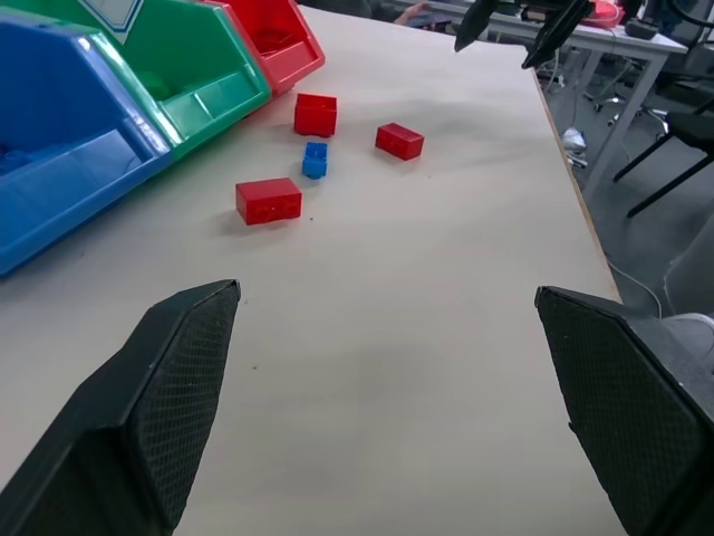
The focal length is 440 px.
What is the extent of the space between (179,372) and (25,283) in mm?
166

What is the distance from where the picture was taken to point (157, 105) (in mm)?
231

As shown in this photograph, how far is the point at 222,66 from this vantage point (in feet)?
1.028

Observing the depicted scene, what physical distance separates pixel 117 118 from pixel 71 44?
0.039m

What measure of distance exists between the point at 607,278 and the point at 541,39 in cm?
26.1

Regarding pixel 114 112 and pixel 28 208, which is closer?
pixel 28 208

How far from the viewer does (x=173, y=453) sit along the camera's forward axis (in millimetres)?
66

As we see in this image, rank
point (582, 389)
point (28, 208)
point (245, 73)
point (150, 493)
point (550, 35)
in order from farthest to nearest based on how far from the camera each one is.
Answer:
point (550, 35)
point (245, 73)
point (28, 208)
point (582, 389)
point (150, 493)

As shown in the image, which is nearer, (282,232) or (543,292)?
(543,292)

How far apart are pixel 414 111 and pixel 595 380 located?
368 millimetres

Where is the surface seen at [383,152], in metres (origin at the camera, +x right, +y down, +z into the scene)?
(0.020, -0.088, 0.332)

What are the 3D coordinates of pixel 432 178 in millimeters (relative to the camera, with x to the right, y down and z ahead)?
(53, -64, 310)

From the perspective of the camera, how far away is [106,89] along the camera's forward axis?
0.214 meters

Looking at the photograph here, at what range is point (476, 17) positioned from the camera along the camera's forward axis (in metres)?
0.408

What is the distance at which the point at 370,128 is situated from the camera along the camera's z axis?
0.362 metres

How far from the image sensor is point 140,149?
21.4cm

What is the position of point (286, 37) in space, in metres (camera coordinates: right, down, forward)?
(-0.065, -0.213, 0.401)

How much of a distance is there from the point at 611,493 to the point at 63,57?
0.273 metres

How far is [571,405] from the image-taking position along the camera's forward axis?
0.086 metres

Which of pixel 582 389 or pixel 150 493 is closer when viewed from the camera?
pixel 150 493

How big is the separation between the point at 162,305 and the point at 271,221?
169 millimetres

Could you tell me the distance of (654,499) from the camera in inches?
2.46

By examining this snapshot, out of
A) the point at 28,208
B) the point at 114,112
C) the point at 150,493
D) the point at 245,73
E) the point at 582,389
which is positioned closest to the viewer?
the point at 150,493
